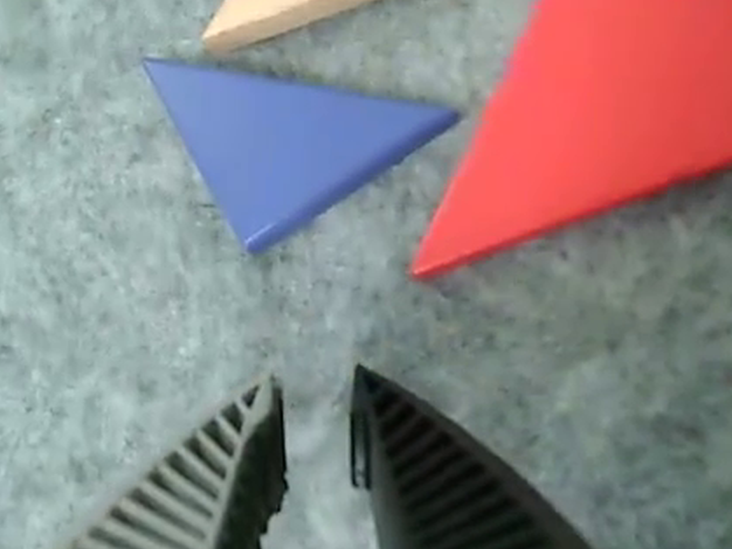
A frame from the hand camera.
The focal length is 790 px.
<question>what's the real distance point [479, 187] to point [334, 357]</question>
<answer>0.044 meters</answer>
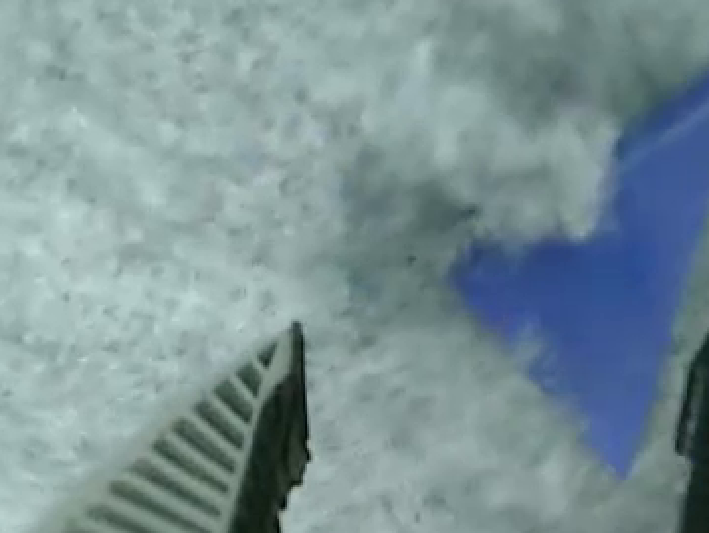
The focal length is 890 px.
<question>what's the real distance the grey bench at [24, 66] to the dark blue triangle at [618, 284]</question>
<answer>0.092 meters</answer>
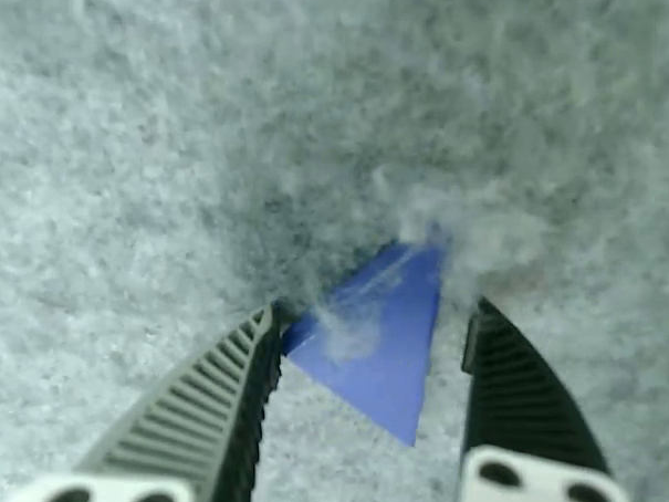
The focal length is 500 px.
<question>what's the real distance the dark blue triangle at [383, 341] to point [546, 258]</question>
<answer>0.044 meters</answer>
